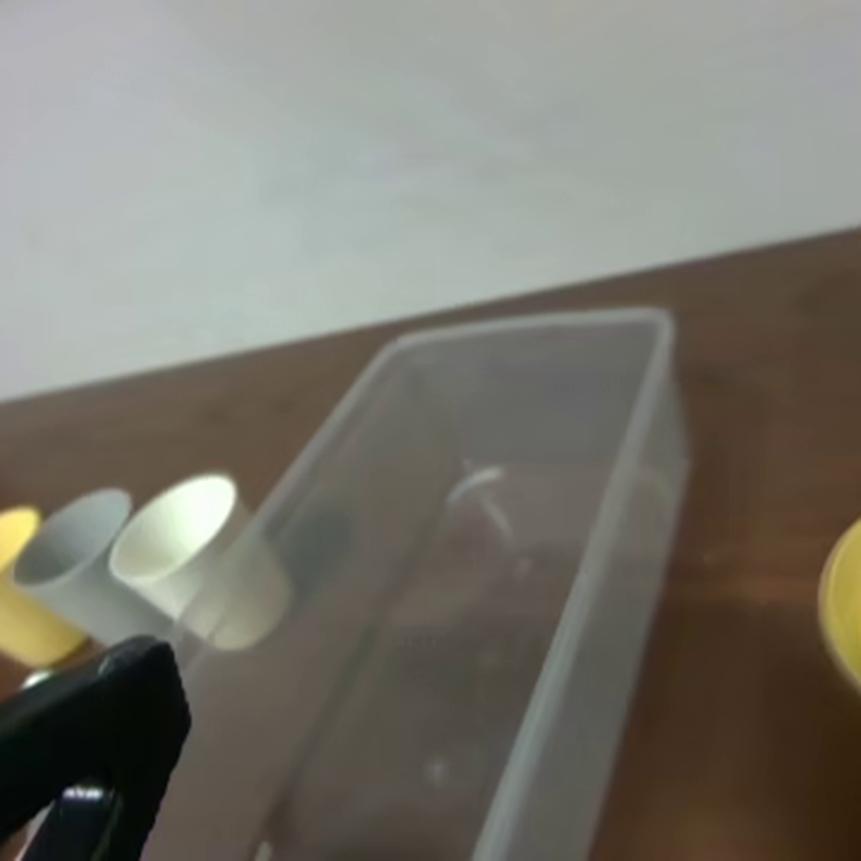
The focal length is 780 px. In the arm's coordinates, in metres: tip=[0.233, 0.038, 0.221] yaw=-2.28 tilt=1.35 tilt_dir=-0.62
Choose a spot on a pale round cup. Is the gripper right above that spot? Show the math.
Pale round cup: pixel (106, 618)
Spot straight below the gripper: below the image
Error right in the image ≈ -0.336 m
Error up in the image ≈ 0.228 m
Image right, in the arm's axes = (cos(yaw), sin(yaw)) = (cos(-2.28), sin(-2.28)) = (-0.651, -0.759)
Image up, in the arm's axes = (-sin(yaw), cos(yaw)) = (0.759, -0.651)
Move = error right × image right + error up × image up = -0.336 × (-0.651, -0.759) + 0.228 × (0.759, -0.651) = (0.392, 0.107) m
Goal = tip + move = (0.233, 0.038) + (0.392, 0.107) = (0.625, 0.145) m
Distance to move = √(0.392² + 0.107²) = 0.406 m
Lined up (within 0.02 m)? 0.406 ≥ 0.02, so no
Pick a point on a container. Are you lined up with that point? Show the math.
Container: pixel (410, 728)
Spot straight below the gripper: below the image
Error right in the image ≈ -0.153 m
Error up in the image ≈ 0.151 m
Image right, in the arm's axes = (cos(yaw), sin(yaw)) = (cos(-2.28), sin(-2.28)) = (-0.651, -0.759)
Image up, in the arm's axes = (-sin(yaw), cos(yaw)) = (0.759, -0.651)
Move = error right × image right + error up × image up = -0.153 × (-0.651, -0.759) + 0.151 × (0.759, -0.651) = (0.214, 0.018) m
Goal = tip + move = (0.233, 0.038) + (0.214, 0.018) = (0.447, 0.056) m
Distance to move = √(0.214² + 0.018²) = 0.215 m
Lined up (within 0.02 m)? 0.215 ≥ 0.02, so no
